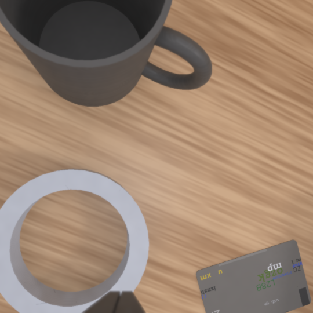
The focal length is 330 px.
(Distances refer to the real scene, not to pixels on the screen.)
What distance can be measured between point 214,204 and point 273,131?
0.075 m

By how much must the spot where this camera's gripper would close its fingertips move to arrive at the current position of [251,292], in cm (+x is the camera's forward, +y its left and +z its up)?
(15.3, -8.5, -6.2)

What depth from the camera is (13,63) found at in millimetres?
230

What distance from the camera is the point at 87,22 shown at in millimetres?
234

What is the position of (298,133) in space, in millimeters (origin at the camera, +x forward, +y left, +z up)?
(264, -115, 18)

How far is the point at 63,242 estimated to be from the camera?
0.768 feet

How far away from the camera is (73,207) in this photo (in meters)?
0.235

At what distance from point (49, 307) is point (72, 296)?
0.065ft

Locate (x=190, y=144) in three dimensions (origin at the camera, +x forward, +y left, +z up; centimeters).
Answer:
(24.9, -2.5, 1.0)

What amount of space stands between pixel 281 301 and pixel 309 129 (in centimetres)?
13.9

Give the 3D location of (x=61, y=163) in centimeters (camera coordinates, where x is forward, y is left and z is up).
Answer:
(23.4, 6.9, -0.5)

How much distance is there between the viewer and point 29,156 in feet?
0.758

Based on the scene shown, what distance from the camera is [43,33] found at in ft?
0.752

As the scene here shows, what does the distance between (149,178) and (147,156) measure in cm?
1.7

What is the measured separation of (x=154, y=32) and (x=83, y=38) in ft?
0.363

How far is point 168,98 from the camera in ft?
0.811

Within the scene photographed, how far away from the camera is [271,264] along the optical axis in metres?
0.258

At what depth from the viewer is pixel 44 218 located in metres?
0.232

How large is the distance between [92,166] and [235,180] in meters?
0.110
